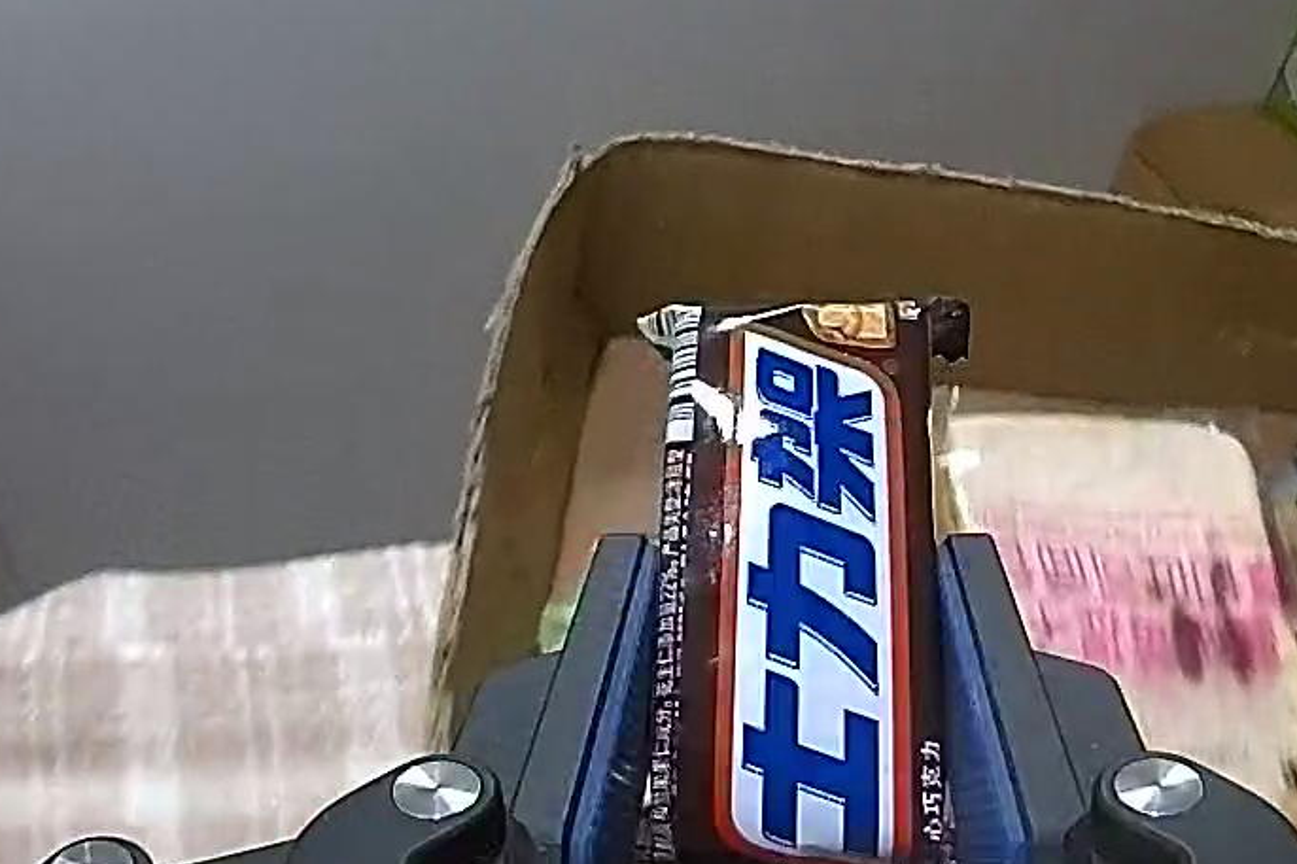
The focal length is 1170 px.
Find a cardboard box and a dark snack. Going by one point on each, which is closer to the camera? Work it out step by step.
Cardboard box: pixel (1118, 303), depth ≈ 29.7 cm
Dark snack: pixel (793, 798), depth ≈ 9.5 cm
Comparison: 9.5 < 29.7
Closer to the camera: dark snack
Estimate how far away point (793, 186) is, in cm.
27.5
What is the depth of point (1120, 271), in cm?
29.1
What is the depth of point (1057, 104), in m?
0.848
